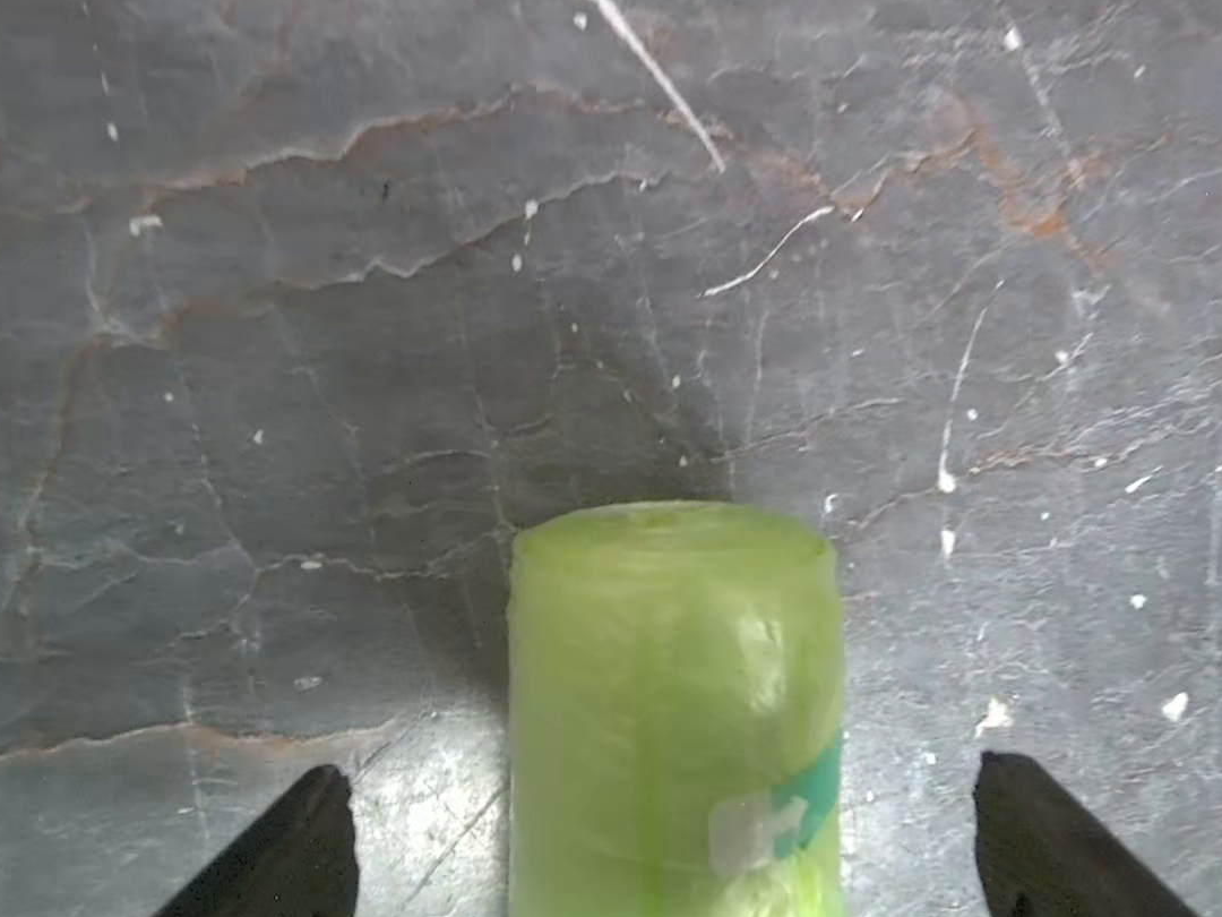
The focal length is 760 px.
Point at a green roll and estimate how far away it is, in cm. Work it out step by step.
Pixel: (676, 646)
Edges: (511, 797), (837, 797)
Apparent size = 837 − 511 = 326 px
Physical size ≈ 4.5 cm
Distance = focal length × physical size ÷ apparent size = 760 × 4.5 ÷ 326 = 10.5 cm
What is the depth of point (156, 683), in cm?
12.6
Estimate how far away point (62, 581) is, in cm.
12.2
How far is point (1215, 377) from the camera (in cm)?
18.9
